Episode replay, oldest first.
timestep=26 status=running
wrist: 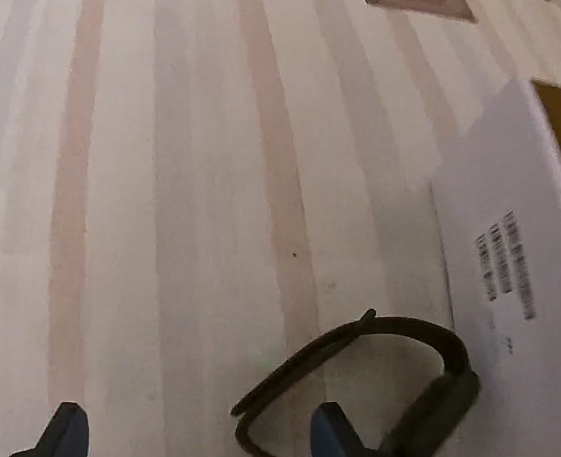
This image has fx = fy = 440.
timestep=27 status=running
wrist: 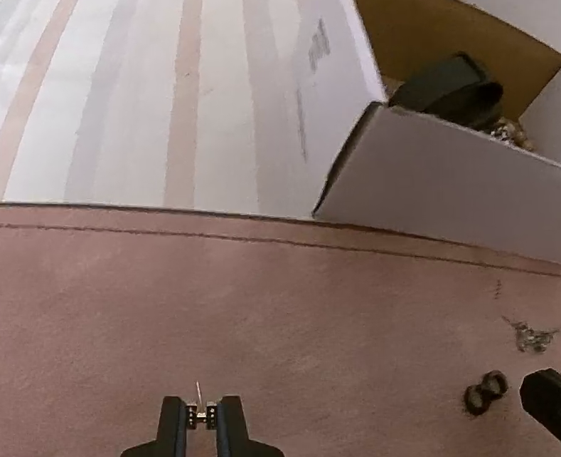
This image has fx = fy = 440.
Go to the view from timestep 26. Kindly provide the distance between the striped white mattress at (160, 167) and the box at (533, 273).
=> 13.4 cm.
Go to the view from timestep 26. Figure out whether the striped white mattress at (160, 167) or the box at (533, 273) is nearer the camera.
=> The box.
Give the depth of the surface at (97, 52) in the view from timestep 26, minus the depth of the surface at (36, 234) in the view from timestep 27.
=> 3.1 cm.
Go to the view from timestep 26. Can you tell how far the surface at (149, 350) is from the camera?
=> 13.7 cm.
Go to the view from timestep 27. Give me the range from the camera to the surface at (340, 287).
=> 17.6 cm.
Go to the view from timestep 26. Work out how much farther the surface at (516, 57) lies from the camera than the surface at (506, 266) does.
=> 10.4 cm.
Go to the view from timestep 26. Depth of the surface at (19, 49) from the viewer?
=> 18.3 cm.
